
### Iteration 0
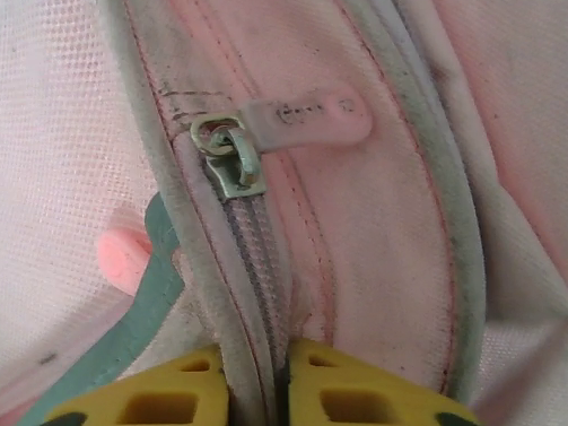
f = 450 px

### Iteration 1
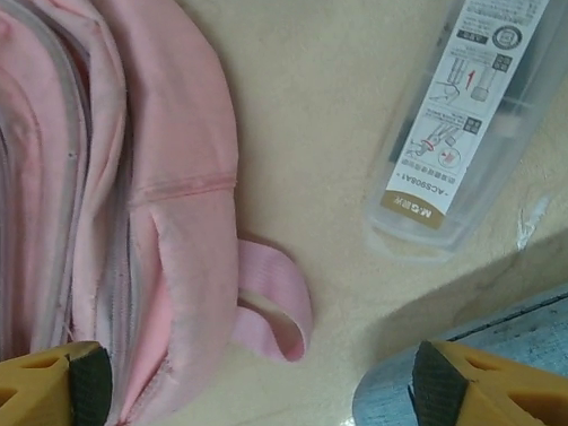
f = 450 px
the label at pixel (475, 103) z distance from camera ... 6.2 inches
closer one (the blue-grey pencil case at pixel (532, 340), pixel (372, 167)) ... The blue-grey pencil case at pixel (532, 340)
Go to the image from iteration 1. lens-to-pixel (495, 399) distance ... 2.7 inches
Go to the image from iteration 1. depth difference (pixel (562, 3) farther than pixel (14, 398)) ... 3.3 inches
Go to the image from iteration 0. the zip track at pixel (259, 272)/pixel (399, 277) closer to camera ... The zip track at pixel (259, 272)
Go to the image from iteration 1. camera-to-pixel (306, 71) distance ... 7.9 inches
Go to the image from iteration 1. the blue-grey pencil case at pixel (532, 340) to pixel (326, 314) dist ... 3.7 inches
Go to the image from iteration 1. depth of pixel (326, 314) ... 8.8 inches
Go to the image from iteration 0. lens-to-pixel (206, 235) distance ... 3.0 inches
